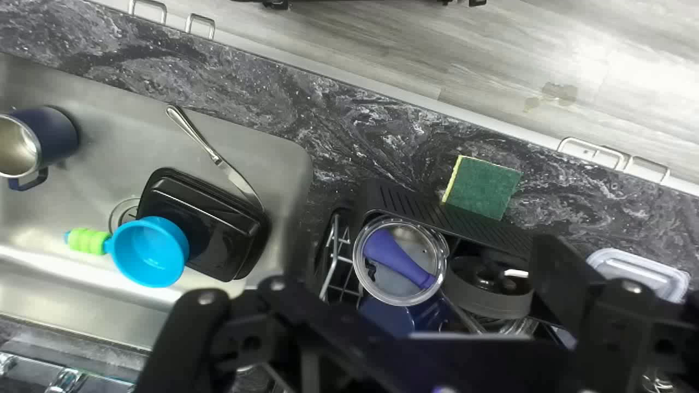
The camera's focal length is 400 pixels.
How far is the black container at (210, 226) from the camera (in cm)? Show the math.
Actual size ~ 21.1 cm
Edges: (141, 197), (260, 254)
Size in pixels = sqrt((260 - 141)**2 + (254 - 197)**2) = 132 px
Depth = focal length * actual size / size in pixels = 400 * 21.1 / 132 = 63.9 cm
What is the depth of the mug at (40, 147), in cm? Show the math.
Actual size ~ 9.3 cm
Edges: (40, 106), (40, 170)
Size in pixels = 170 - 106 = 64 px
Depth = focal length * actual size / size in pixels = 400 * 9.3 / 64 = 58.1 cm
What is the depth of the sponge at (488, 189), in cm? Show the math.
Actual size ~ 8.4 cm
Edges: (450, 177), (510, 197)
Size in pixels = sqrt((510 - 450)**2 + (197 - 177)**2) = 63 px
Depth = focal length * actual size / size in pixels = 400 * 8.4 / 63 = 53.3 cm
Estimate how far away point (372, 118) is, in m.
0.492
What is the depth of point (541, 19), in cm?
126.8
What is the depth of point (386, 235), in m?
0.382
